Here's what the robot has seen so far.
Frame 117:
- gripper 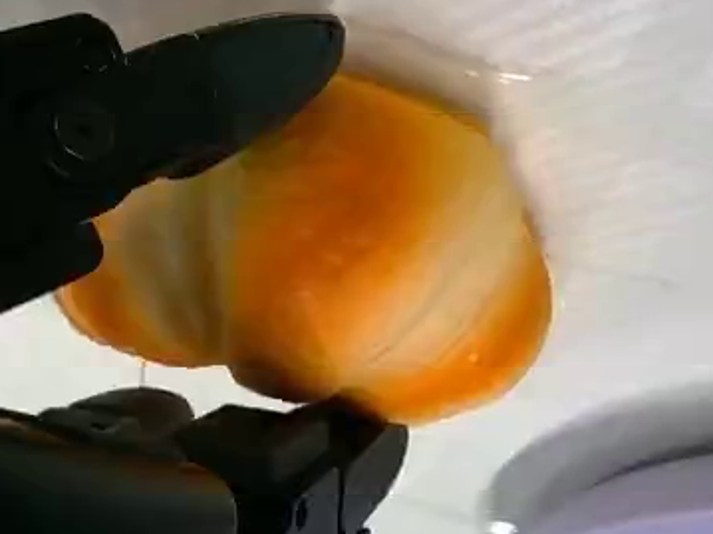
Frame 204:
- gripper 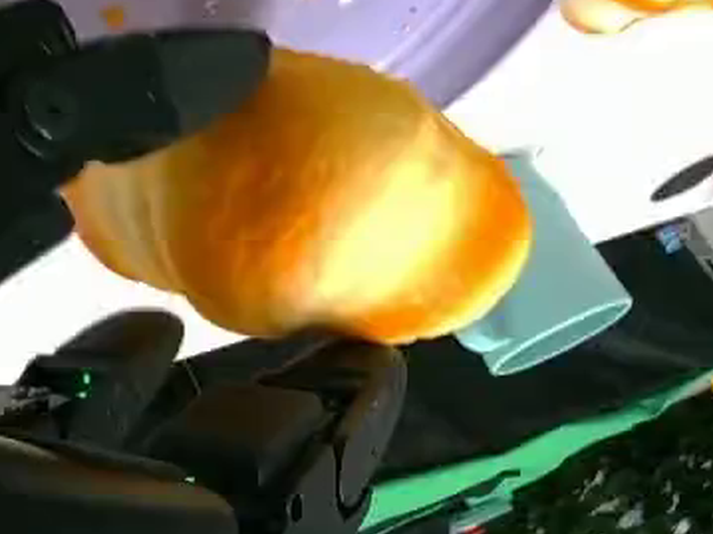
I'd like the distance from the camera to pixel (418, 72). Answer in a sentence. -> That's 28.7 cm.
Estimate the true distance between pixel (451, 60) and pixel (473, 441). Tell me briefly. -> ~57.0 cm
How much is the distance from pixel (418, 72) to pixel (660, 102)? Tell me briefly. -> Looks like 22.4 cm.
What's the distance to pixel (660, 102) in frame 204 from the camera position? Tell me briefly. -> Approximately 45.8 cm.
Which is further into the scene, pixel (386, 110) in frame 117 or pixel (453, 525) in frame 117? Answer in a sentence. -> It's pixel (453, 525) in frame 117.
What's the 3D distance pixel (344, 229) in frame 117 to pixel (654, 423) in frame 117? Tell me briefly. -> Roughly 12.9 cm.
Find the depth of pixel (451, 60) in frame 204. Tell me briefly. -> 28.2 cm, roughly.
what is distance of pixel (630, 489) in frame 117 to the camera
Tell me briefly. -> 21.0 cm or so.
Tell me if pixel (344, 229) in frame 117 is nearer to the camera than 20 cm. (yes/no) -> Yes
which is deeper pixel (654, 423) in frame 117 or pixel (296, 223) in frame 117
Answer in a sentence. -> Pixel (654, 423) in frame 117 lies farther out.
